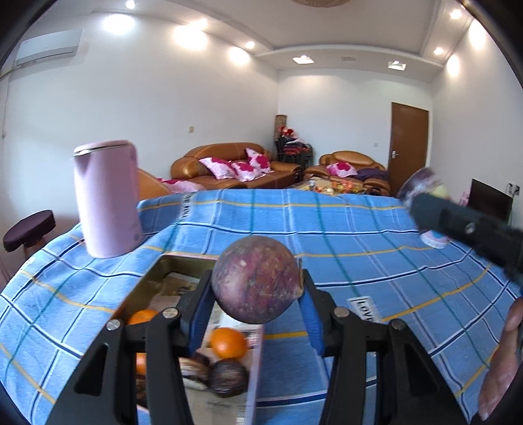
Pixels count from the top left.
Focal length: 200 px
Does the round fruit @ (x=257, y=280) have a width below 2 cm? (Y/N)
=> N
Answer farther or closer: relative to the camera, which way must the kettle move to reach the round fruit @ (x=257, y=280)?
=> closer
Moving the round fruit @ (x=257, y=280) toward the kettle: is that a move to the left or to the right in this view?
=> left
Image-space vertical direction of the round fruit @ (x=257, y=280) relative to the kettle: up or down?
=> down
